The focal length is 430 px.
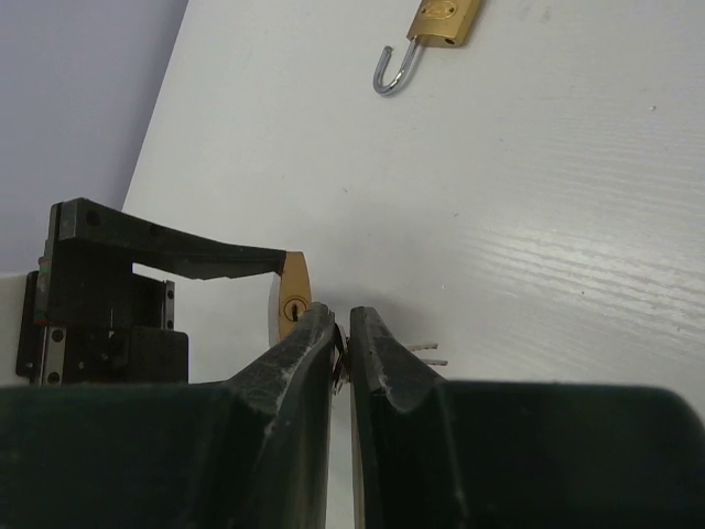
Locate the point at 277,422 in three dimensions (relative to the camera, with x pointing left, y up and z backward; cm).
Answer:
(0.7, -1.7, -4.4)

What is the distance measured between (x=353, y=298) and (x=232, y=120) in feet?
1.00

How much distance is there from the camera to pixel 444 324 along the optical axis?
10.60 inches

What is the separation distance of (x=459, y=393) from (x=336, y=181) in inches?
13.20

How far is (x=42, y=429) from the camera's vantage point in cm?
3.1

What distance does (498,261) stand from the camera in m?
0.25

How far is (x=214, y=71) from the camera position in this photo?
0.58 metres

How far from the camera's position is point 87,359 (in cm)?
21.8

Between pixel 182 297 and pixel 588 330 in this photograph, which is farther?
pixel 182 297

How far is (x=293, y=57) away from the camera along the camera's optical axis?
1.478 ft

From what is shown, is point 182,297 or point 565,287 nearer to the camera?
point 565,287

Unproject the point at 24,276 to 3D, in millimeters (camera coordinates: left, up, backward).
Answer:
(156, -7, -206)

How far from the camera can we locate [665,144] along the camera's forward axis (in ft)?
0.68

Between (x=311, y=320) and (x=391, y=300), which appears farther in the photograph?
(x=391, y=300)

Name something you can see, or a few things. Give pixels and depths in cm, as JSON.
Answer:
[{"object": "loose padlock", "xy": [444, 20], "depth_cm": 29.9}]

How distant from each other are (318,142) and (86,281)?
0.24 m

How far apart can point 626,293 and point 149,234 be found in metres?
0.24

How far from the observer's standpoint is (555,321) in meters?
0.23
